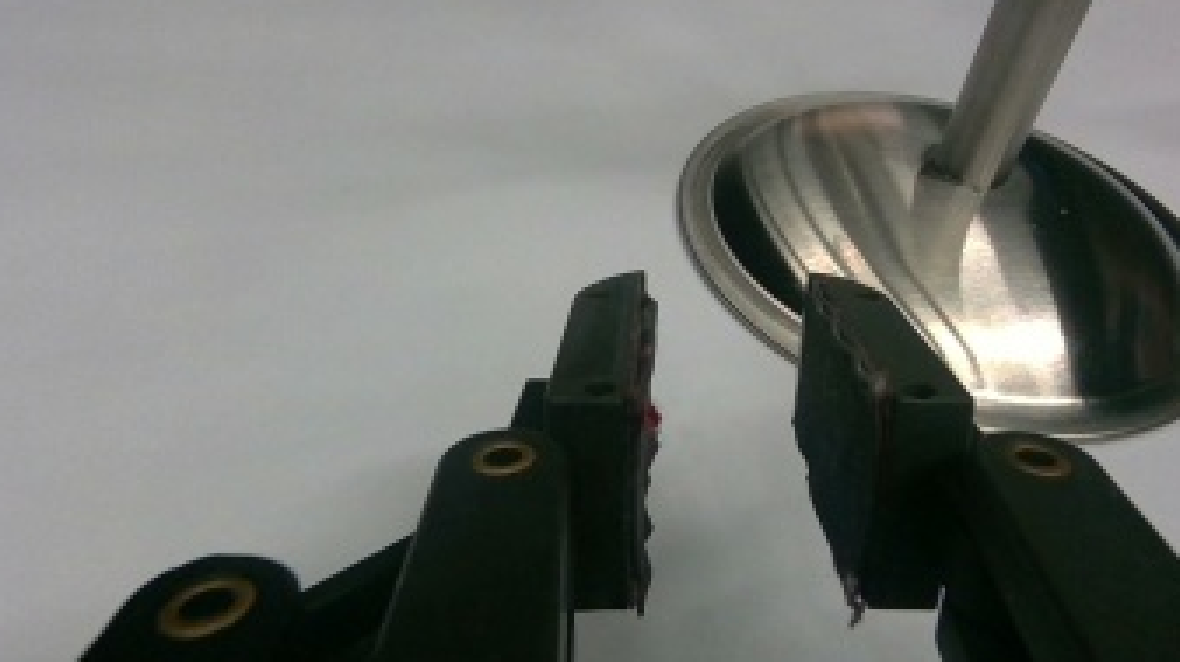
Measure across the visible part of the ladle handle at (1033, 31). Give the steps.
Physical size ≈ 1.9 cm
Endpoints: (993, 12), (1069, 48)
Size in pixels = √((1069 - 993)² + (48 - 12)²) = 84 px
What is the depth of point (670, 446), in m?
0.150
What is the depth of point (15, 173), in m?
0.194
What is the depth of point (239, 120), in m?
0.220
